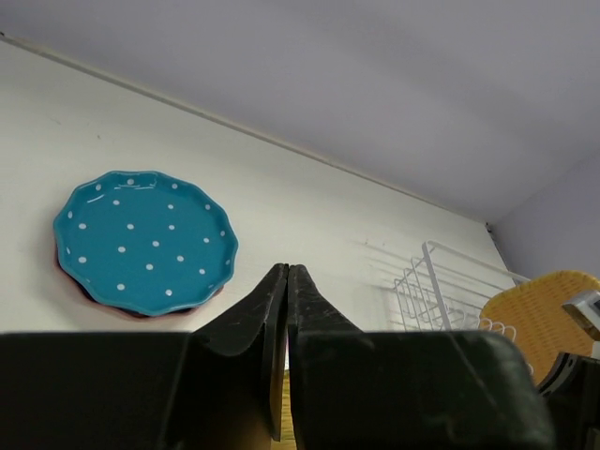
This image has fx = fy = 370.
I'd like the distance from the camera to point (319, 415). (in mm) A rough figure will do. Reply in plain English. It's 30 millimetres away.
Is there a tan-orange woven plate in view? yes
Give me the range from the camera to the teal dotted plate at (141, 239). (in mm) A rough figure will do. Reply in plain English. Roughly 414 millimetres from the viewpoint.
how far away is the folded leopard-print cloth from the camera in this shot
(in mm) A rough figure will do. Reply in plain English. No folded leopard-print cloth in view, so I can't say.
